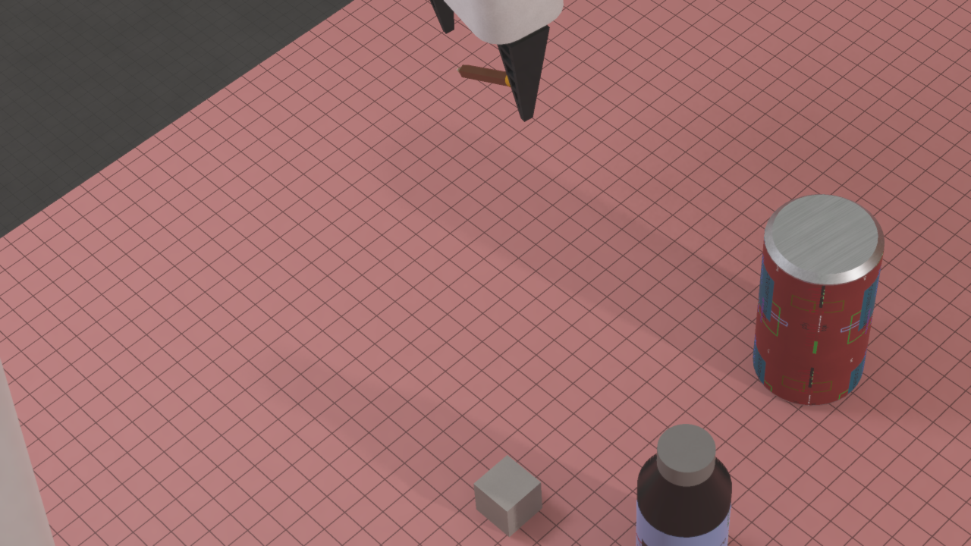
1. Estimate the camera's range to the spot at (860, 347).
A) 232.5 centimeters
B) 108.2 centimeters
B)
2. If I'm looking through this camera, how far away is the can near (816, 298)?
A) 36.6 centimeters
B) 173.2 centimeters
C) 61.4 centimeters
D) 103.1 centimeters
D)
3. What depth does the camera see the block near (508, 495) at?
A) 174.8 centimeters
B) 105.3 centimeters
B)
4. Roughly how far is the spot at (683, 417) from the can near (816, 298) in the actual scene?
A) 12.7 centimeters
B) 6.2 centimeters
A)
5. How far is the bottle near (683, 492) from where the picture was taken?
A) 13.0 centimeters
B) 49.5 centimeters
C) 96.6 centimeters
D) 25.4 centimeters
C)
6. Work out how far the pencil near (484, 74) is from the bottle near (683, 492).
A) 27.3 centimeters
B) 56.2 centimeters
A)
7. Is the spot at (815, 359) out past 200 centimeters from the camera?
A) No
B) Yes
A)
